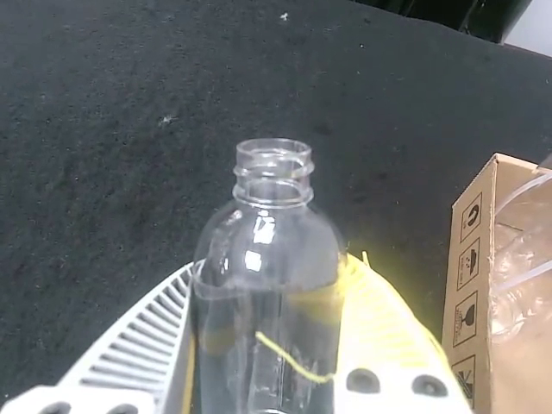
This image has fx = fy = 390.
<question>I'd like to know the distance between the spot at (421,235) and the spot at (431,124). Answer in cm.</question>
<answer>10.7cm</answer>
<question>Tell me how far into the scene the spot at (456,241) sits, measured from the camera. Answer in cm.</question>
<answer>24.2cm</answer>
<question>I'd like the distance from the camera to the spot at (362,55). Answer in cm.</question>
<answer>35.4cm</answer>
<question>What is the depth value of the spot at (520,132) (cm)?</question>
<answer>32.0cm</answer>
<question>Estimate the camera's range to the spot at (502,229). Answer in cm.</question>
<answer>25.5cm</answer>
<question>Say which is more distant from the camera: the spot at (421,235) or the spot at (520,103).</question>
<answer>the spot at (520,103)</answer>
